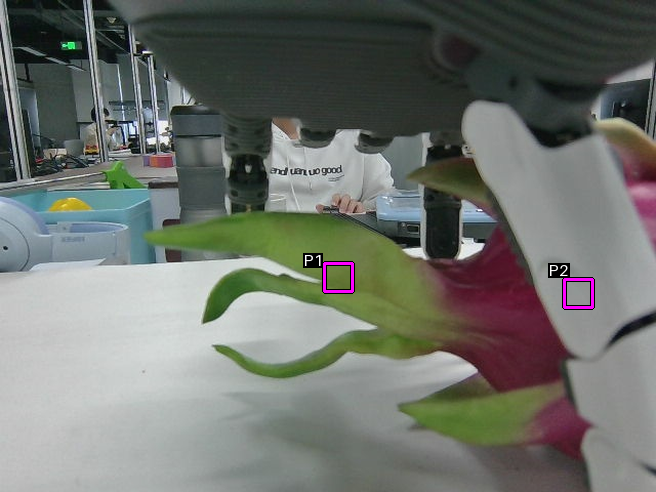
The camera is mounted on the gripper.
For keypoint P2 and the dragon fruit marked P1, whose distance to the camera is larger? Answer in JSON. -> {"result": "dragon fruit marked P1"}
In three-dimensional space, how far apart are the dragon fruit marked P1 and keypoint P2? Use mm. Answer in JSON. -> {"result_mm": 78}
